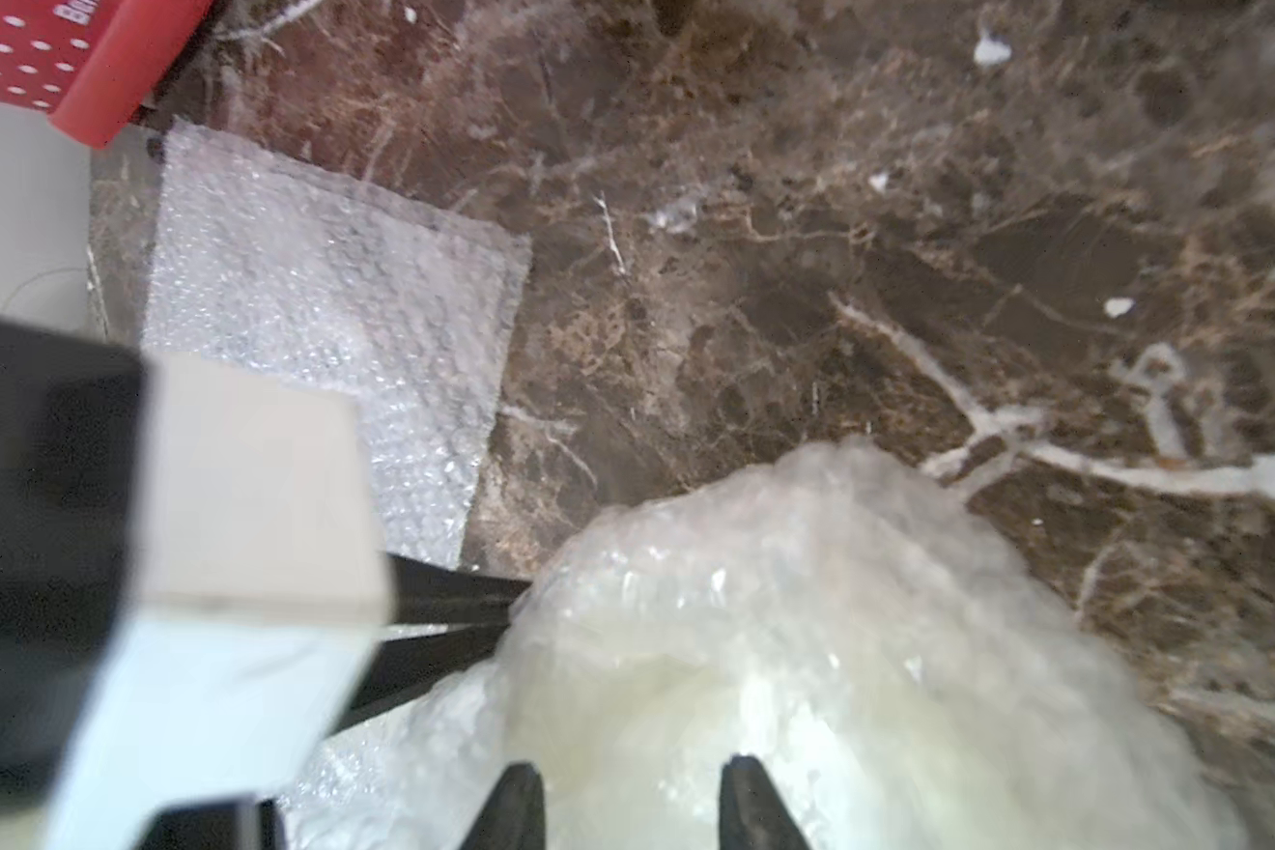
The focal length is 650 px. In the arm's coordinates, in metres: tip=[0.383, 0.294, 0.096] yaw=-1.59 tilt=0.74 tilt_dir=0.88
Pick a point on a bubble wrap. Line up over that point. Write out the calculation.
Bubble wrap: pixel (321, 281)
Going straight down, the gripper lands at: (831, 633)
Error right in the image ≈ -0.218 m
Error up in the image ≈ 0.102 m
Image right, in the arm's axes = (cos(yaw), sin(yaw)) = (cos(-1.59), sin(-1.59)) = (-0.019, -1.000)
Image up, in the arm's axes = (-sin(yaw), cos(yaw)) = (1.000, -0.019)
Move = error right * image right + error up * image up = -0.218 * (-0.019, -1.000) + 0.102 * (1.000, -0.019) = (0.106, 0.216) m
New position = tip + move = (0.383, 0.294) + (0.106, 0.216) = (0.489, 0.510) m
Distance to move = sqrt(0.106^2 + 0.216^2) = 0.241 m
Lined up before the move (within 0.02 m)? 0.241 >= 0.02, so no
